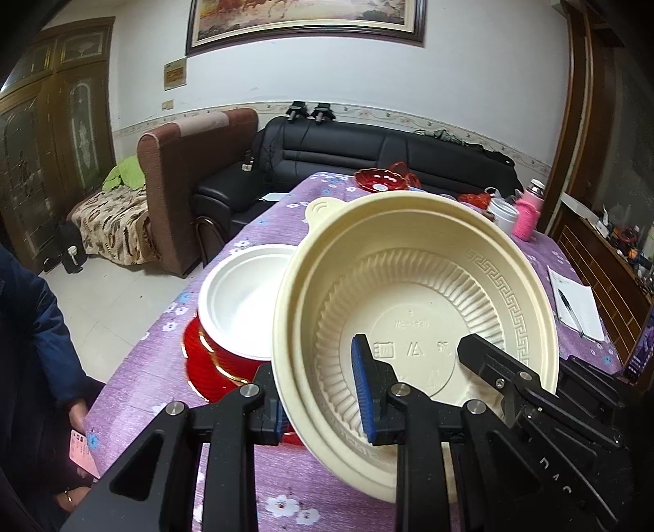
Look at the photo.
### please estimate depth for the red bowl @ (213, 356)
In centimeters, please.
19.1 centimeters.

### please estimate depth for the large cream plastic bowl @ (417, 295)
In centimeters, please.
14.5 centimeters.

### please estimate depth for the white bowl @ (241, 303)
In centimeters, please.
25.3 centimeters.

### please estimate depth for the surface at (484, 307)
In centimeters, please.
13.6 centimeters.

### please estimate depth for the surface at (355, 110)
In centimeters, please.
148.5 centimeters.

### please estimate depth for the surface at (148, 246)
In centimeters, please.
127.4 centimeters.

